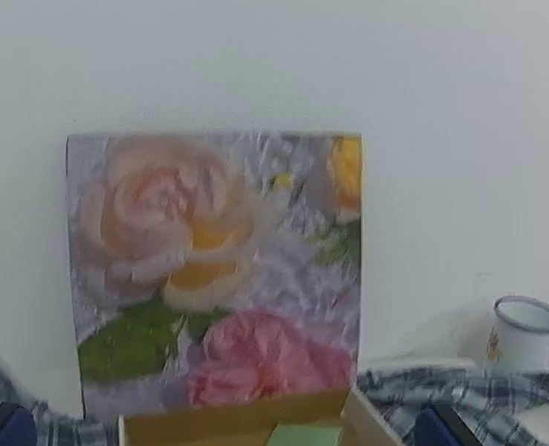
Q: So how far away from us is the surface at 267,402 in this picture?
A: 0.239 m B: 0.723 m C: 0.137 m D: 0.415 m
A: D
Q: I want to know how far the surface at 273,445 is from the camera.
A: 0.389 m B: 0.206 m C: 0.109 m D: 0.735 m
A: A
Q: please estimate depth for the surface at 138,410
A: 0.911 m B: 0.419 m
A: B
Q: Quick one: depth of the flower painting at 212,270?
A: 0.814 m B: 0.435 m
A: B
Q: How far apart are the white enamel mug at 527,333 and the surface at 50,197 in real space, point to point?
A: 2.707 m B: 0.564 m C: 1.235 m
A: B
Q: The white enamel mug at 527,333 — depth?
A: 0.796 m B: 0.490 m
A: B
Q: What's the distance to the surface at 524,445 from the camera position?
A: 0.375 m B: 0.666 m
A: A
